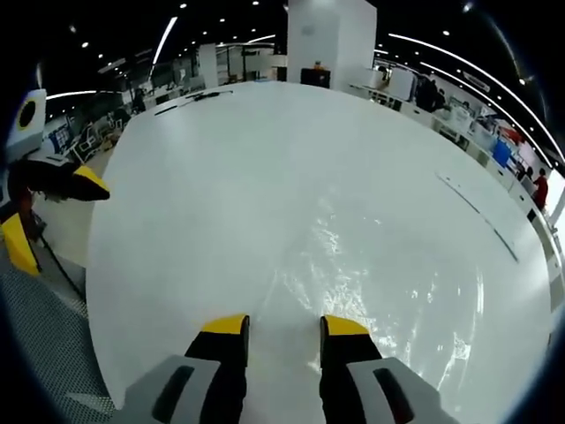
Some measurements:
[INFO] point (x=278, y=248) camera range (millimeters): 164
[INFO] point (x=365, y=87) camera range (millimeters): 1684
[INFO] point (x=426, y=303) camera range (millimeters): 123
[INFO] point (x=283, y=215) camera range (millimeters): 191
